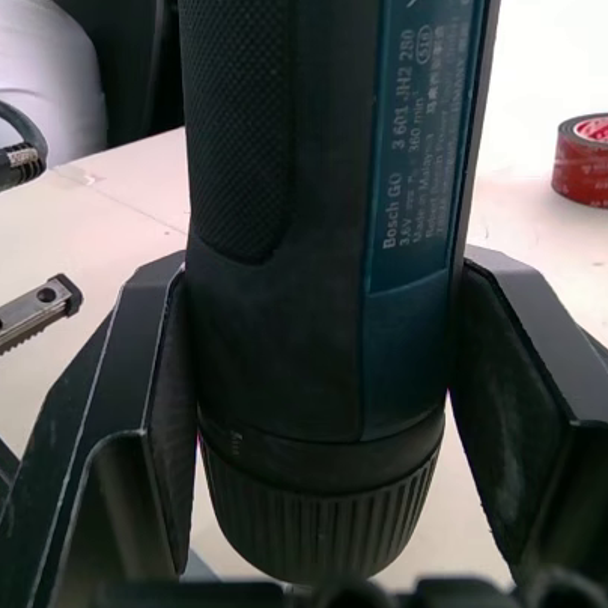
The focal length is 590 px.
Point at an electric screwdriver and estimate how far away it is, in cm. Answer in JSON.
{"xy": [339, 8], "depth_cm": 5.7}
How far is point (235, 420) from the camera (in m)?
0.08
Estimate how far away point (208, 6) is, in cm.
6.3
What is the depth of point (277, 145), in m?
0.06
